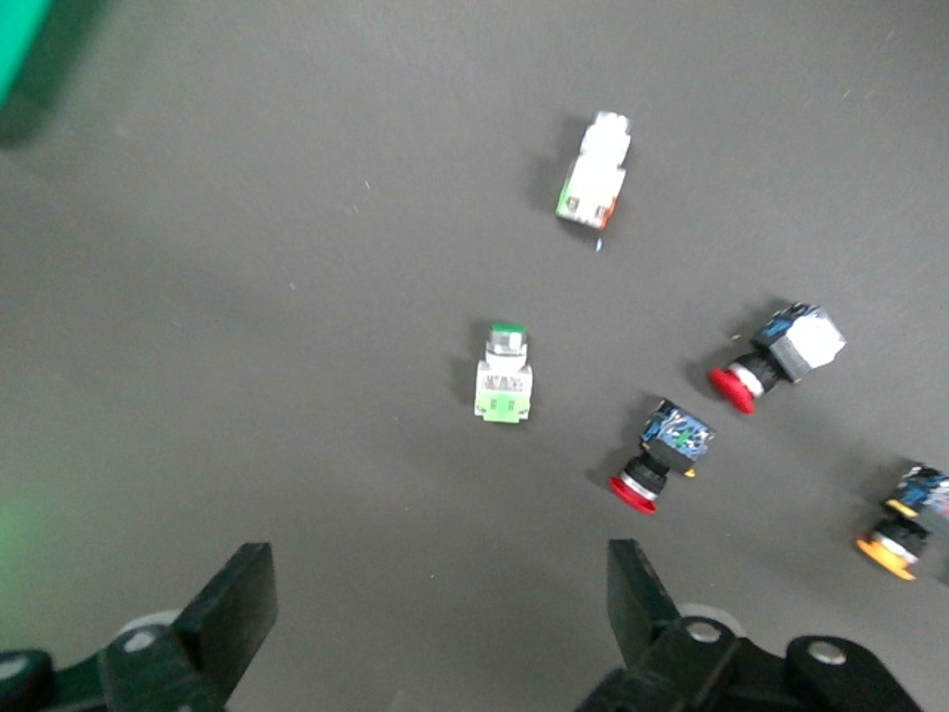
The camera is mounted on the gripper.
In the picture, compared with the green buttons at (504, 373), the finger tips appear lower.
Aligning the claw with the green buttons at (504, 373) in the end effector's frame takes 0.03 metres right and 0.04 metres up.
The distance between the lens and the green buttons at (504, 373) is 0.38 metres.
